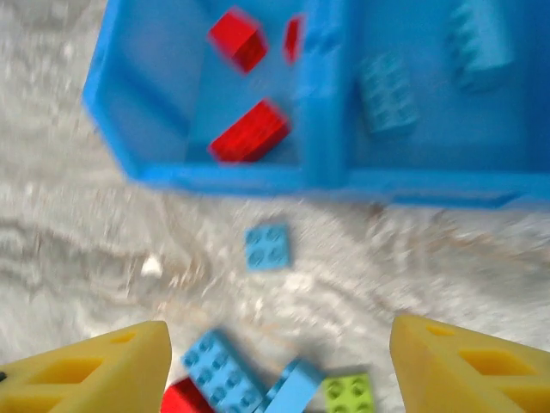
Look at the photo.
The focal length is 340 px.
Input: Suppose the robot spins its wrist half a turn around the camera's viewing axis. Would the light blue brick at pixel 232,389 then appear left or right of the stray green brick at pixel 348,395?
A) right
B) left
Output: A)
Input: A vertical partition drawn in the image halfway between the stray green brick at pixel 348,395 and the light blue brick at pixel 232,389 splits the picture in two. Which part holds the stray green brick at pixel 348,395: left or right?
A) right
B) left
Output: A)
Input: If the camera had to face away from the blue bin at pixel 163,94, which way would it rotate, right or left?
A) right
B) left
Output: A)
